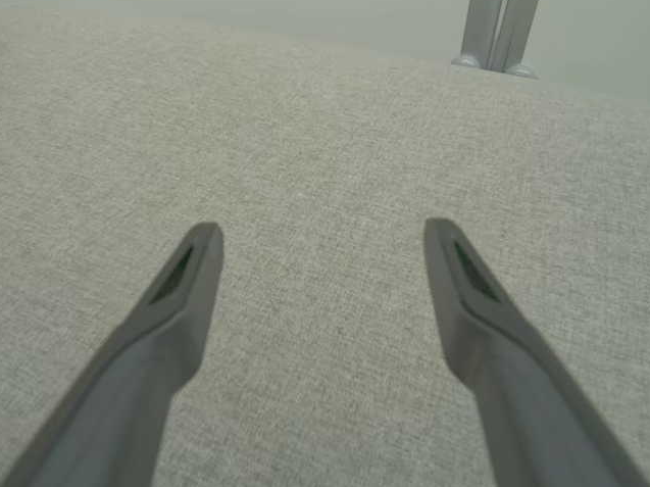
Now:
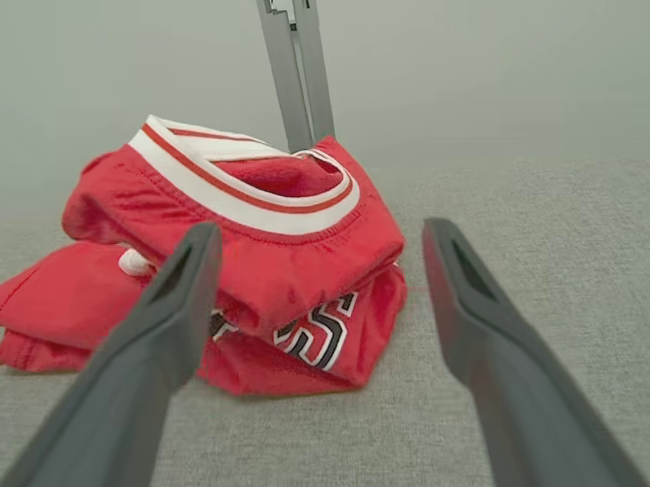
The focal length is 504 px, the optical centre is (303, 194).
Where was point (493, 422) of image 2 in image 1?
on the gripper
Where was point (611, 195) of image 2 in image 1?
out of view
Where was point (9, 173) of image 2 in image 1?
out of view
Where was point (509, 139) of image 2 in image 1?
out of view
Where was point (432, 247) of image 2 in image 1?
on the gripper
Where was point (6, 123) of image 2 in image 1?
out of view
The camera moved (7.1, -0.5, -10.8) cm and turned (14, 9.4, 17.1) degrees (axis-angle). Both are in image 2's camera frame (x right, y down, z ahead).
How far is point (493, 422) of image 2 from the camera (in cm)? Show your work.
In image 1: it moves with the camera, so can't triangulate
Estimated depth ≈ 7.2 cm
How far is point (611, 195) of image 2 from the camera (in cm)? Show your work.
In image 1: out of view, so can't triangulate
Estimated depth ≈ 34.8 cm
